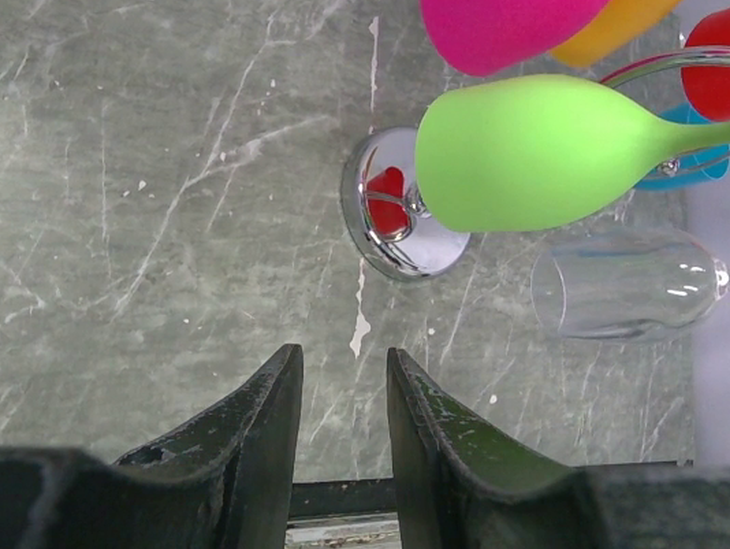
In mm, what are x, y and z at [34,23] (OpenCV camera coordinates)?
(-219, -166, 349)

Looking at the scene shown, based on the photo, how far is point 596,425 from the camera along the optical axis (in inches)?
25.34

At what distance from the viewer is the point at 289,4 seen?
18.32 inches

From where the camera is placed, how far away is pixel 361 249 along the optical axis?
0.474m

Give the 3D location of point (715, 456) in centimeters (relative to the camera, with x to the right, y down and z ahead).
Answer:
(51.1, 26.5, 77.8)

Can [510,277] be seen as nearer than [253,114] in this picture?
No

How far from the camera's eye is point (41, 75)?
34.7 centimetres

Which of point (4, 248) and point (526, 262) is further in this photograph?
point (526, 262)

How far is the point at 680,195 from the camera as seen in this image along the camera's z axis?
0.830 m

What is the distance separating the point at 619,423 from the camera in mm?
671

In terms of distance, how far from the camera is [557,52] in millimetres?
378

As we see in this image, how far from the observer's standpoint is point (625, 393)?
26.97 inches

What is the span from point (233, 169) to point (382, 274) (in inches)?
6.31

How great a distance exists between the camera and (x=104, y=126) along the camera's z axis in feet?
1.199

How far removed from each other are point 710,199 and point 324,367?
0.734 metres

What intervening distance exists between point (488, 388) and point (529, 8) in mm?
372

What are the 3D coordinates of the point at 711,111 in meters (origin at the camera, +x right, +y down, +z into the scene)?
(0.250, -0.117, 0.393)

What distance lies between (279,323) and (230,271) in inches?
2.24

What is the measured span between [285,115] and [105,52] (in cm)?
14.1

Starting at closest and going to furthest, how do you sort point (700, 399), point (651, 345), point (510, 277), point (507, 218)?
point (507, 218)
point (510, 277)
point (651, 345)
point (700, 399)

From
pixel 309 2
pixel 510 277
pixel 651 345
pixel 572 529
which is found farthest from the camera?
pixel 651 345

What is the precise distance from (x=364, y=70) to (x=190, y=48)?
16.5cm

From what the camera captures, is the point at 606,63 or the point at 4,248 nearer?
the point at 4,248
